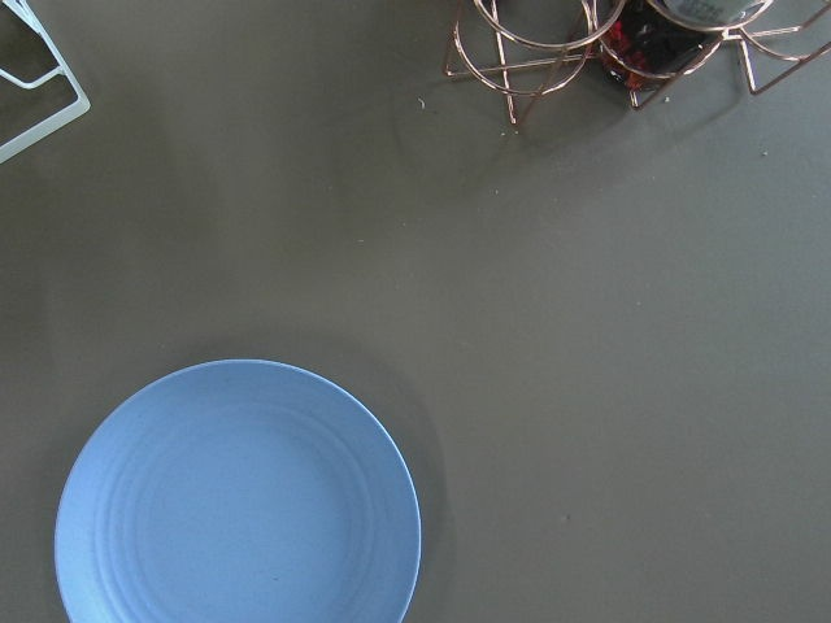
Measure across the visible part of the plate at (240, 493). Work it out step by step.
Real size ≈ 21.7 cm
Edges: (64, 491), (414, 491)
Apparent size = 414 − 64 = 350 px
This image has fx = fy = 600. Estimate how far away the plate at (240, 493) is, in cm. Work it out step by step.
Depth = focal length × real size / apparent size = 600 × 21.7 / 350 = 37.2 cm
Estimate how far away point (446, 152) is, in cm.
42.1
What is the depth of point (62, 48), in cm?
40.9
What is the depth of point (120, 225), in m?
0.41
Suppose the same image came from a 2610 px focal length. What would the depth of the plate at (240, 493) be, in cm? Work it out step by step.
Depth = focal length × real size / apparent size = 2610 × 21.7 / 350 = 161.8 cm
